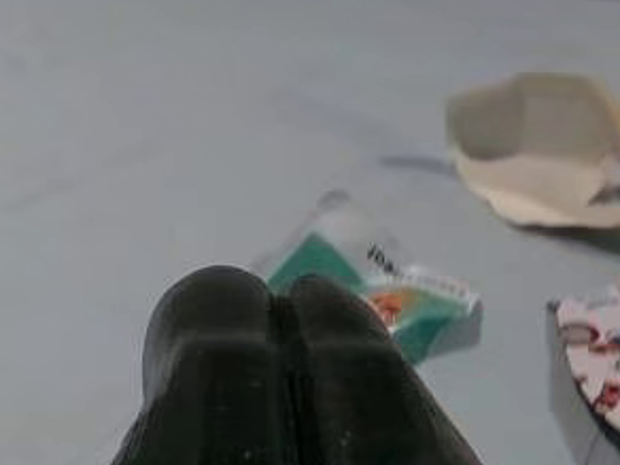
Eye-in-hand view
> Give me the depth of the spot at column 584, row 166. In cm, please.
40.8 centimeters.
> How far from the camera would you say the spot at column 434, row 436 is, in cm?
6.9 centimeters.
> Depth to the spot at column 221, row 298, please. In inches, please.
3.6 inches.
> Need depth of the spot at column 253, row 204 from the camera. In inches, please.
14.0 inches.
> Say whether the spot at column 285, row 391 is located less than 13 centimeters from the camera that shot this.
Yes.
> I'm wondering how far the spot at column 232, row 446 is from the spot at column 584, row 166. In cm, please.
37.1 centimeters.
